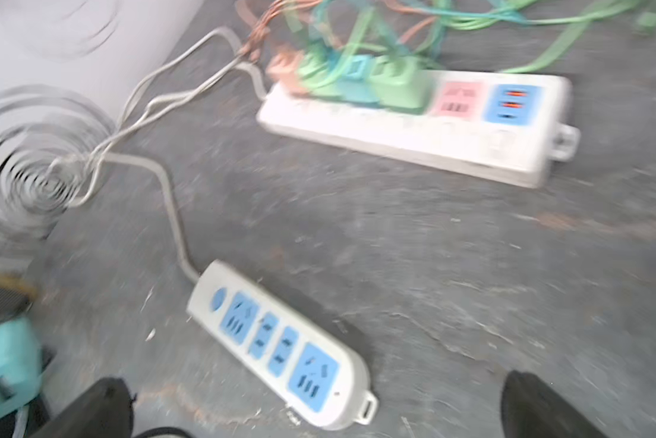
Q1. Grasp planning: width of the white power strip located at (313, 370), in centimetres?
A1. roughly 5.5 cm

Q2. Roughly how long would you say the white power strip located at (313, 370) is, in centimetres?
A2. That's around 19.7 cm.

